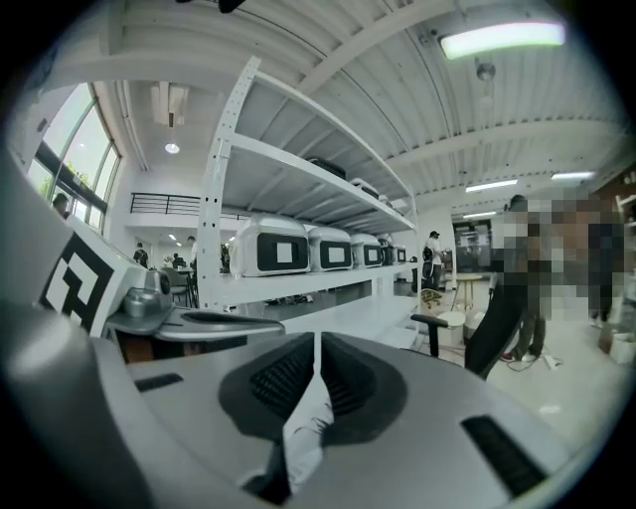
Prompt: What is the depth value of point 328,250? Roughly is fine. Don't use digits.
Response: seventy-eight centimetres

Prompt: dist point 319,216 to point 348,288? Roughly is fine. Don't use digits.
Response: three hundred ninety-four centimetres

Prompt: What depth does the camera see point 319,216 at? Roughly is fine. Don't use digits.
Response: one hundred fifteen centimetres

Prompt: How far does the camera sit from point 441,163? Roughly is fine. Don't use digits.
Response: two hundred nineteen centimetres

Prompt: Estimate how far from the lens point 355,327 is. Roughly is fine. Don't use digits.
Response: ninety-two centimetres

